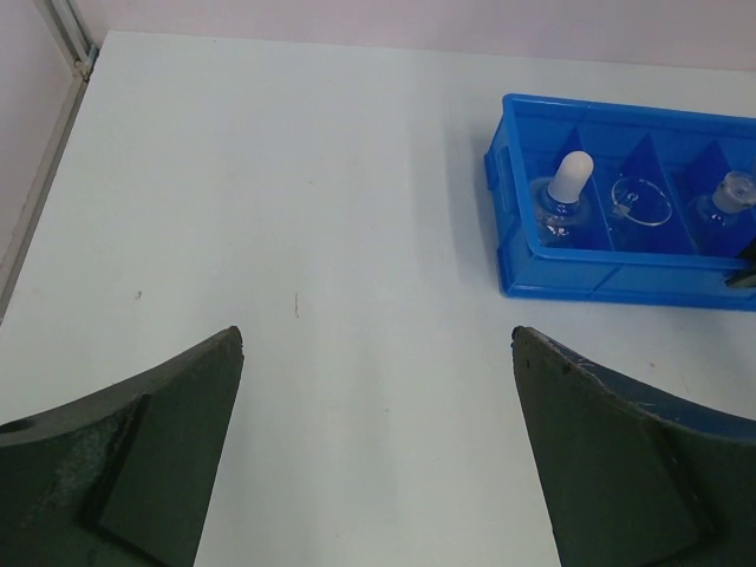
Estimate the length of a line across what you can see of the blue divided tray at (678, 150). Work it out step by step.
True size ≈ 20.2 cm
Opposite edges: (616, 301), (627, 106)
Apparent size = √((627 − 616)² + (301 − 106)²) = 195 px
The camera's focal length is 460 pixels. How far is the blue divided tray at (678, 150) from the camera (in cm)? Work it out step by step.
Distance = focal length × true size / apparent size = 460 × 20.2 / 195 = 47.7 cm
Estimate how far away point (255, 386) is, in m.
0.376
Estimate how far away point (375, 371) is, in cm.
39.4
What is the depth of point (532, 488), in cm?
36.3
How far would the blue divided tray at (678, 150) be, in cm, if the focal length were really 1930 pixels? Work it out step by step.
Distance = focal length × true size / apparent size = 1930 × 20.2 / 195 = 199.9 cm
